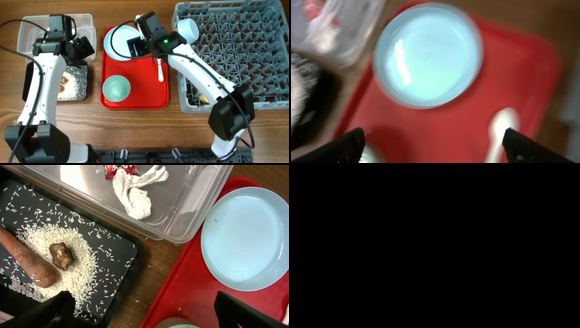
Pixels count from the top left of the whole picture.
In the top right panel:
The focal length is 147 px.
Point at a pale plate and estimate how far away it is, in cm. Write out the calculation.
Position in the image: (426, 54)
Edge pixels: (396, 16), (458, 96)
Size in pixels = √((458 - 396)² + (96 - 16)²) = 101 px
Real size ≈ 18.5 cm
Depth = focal length · real size / size in pixels = 147 · 18.5 / 101 = 26.9 cm
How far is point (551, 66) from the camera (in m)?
0.230
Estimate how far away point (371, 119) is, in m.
0.270
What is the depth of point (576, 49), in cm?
24.0
